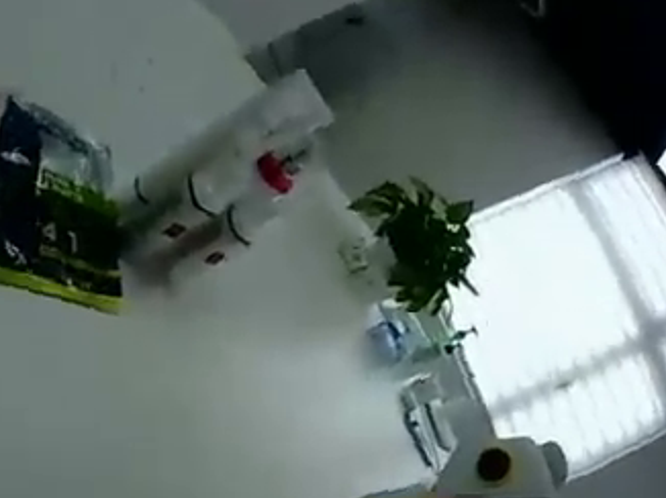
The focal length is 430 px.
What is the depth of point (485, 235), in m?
2.604
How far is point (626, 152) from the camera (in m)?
2.448
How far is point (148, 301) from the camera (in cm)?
30.2
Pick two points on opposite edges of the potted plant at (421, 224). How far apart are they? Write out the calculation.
Real size ≈ 33.2 cm
Edges: (404, 185), (451, 289)
Apparent size = √((451 − 404)² + (289 − 185)²) = 114 px
